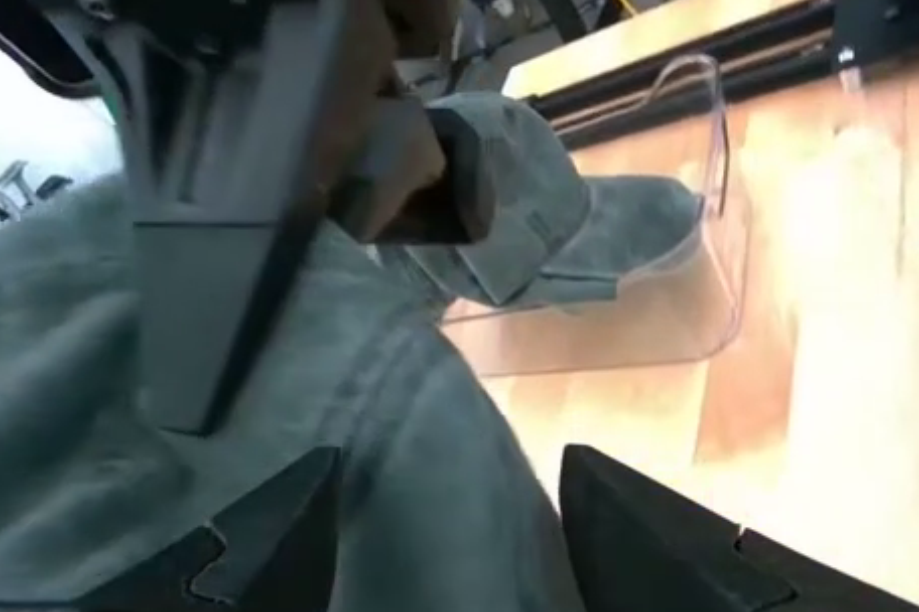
Say the move that gets the fingers lined up with the hat located at x=412, y=460.
-> left: 0.8 cm and up: 0.4 cm
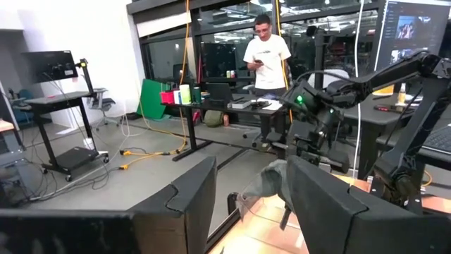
Say the move that gets the fingers lined up with the hat located at x=268, y=179.
Options: right: 8.2 cm and down: 23.3 cm | left: 8.2 cm and up: 23.3 cm | left: 8.2 cm and down: 23.3 cm | right: 8.2 cm and up: 23.3 cm
-> right: 8.2 cm and down: 23.3 cm
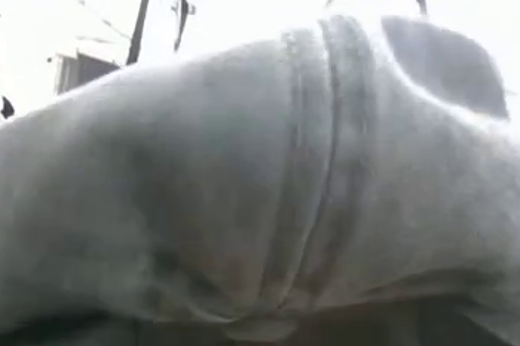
Say the move that gets the fingers lined up with the crown located at x=242, y=235.
Options: left: 0.8 cm and up: 2.8 cm | left: 0.8 cm and down: 2.8 cm
-> left: 0.8 cm and up: 2.8 cm
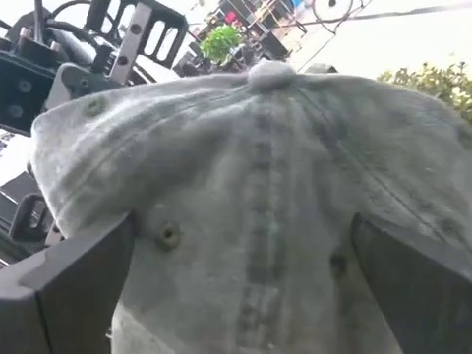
Say the move that gets the fingers lined up with the crown located at x=276, y=187.
-> right: 0.8 cm and up: 1.7 cm
